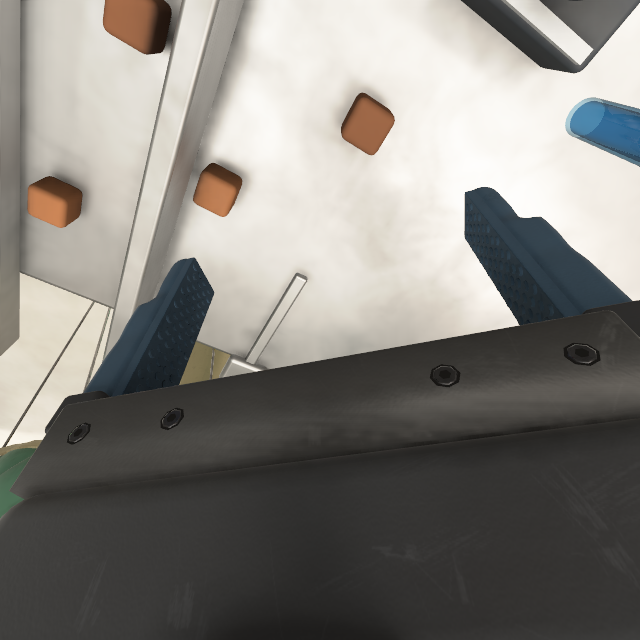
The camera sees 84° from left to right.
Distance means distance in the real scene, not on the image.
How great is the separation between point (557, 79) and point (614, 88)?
4.2 cm

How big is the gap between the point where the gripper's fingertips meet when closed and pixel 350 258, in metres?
0.20

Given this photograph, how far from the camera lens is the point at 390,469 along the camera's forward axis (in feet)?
0.16

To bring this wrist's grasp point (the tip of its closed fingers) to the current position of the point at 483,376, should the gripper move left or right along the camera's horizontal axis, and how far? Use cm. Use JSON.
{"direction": "right", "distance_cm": 2.3}

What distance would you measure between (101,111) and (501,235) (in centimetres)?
31.0

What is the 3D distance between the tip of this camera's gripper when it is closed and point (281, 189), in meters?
0.18

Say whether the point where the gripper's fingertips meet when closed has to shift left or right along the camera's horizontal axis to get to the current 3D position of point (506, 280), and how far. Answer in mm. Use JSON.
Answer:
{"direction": "right", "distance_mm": 53}

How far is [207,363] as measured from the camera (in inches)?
42.26

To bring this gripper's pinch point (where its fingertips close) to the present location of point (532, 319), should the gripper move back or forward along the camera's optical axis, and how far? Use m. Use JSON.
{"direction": "back", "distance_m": 0.054}

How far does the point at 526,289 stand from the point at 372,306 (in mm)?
287

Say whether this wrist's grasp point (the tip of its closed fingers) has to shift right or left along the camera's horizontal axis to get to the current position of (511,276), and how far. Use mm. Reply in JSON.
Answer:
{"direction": "right", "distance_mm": 53}

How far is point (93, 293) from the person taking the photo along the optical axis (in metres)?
0.39

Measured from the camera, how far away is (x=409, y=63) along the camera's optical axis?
248 mm

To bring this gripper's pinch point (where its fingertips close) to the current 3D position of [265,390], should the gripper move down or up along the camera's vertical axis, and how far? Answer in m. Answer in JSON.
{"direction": "down", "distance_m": 0.044}

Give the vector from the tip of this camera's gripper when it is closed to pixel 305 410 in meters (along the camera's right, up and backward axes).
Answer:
(-0.005, -0.046, 0.088)

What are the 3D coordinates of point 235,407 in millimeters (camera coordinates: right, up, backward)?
(-16, -16, -66)

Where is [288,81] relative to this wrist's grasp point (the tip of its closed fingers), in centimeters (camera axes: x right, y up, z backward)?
(-2.6, 14.2, -10.8)

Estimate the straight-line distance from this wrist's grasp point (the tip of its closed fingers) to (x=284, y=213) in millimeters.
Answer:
186

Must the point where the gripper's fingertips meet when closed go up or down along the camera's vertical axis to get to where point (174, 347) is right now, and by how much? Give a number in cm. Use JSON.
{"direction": "down", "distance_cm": 4.0}

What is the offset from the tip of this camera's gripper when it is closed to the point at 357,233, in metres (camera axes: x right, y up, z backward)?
(0.032, 0.049, -0.179)
